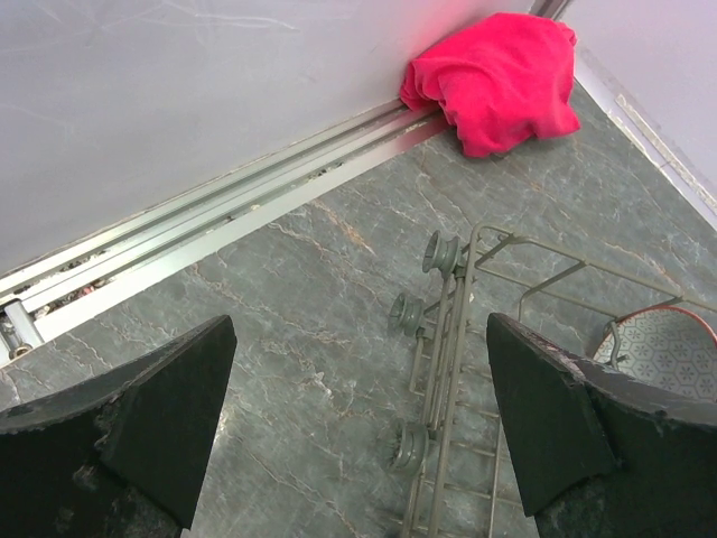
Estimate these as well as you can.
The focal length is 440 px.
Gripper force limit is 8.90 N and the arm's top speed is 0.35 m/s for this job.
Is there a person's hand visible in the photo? No, there isn't.
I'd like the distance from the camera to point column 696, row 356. around 31.3 centimeters
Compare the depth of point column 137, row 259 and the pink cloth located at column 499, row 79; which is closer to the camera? point column 137, row 259
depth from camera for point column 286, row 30 around 31.6 centimeters
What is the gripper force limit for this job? 8.90 N
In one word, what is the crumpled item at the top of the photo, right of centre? Cloth
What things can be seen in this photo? A bright pinkish-red cloth, a grey wire rack with wheels, a round patterned dish, a metal sliding track, a grey marbled surface and two dark gripper fingers.
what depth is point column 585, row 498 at around 7.7 centimeters
